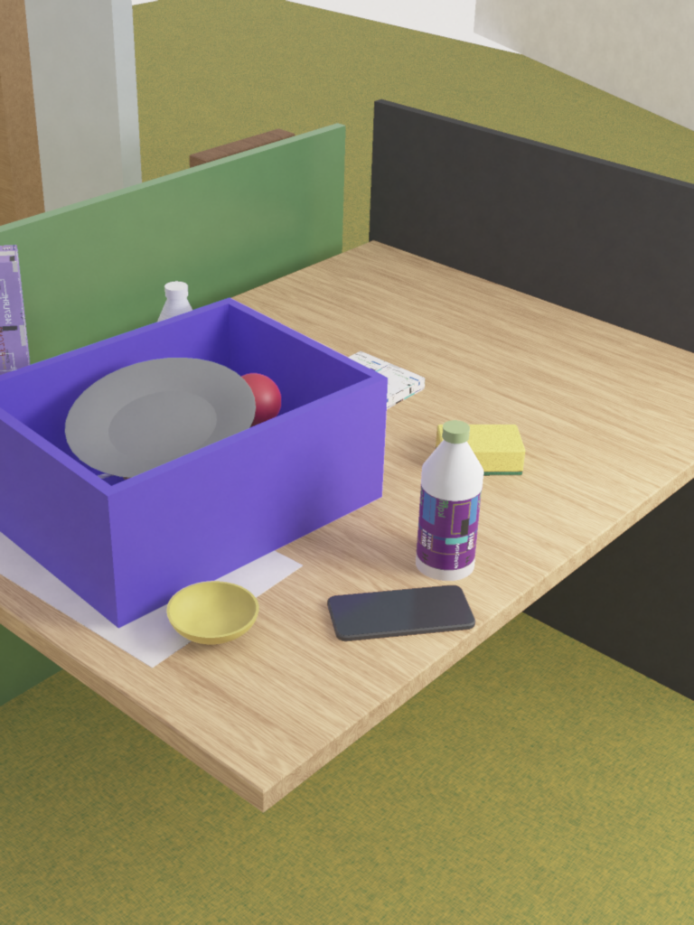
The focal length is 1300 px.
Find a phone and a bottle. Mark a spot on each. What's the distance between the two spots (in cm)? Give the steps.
Phone: at (399, 612), depth: about 142.4 cm
Bottle: at (449, 507), depth: about 143.8 cm
Offset in the image plane: about 12.8 cm
Depth offset = 143.8 - 142.4 = 1.4 cm
Distance = sqrt(offset in the image plane^2 + depth offset^2) = sqrt(12.8^2 + 1.4^2) = 12.9 cm
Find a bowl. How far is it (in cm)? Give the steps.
Pixel: (212, 611)
Opposite edges: (167, 612), (257, 612)
Size in the image = 257 - 167 = 90 px
Real size: about 9.7 cm
Depth = focal length * real size / size in the image = 1300 * 9.7 / 90 = 140.1 cm
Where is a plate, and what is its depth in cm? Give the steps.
Pixel: (157, 414)
Opposite edges: (69, 446), (238, 376)
Size in the image = sqrt((238 - 69)^2 + (446 - 376)^2) = 183 px
Real size: about 22.1 cm
Depth = focal length * real size / size in the image = 1300 * 22.1 / 183 = 157.0 cm
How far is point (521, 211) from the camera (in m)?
2.13
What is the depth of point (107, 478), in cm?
165.0
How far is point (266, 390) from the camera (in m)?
1.55
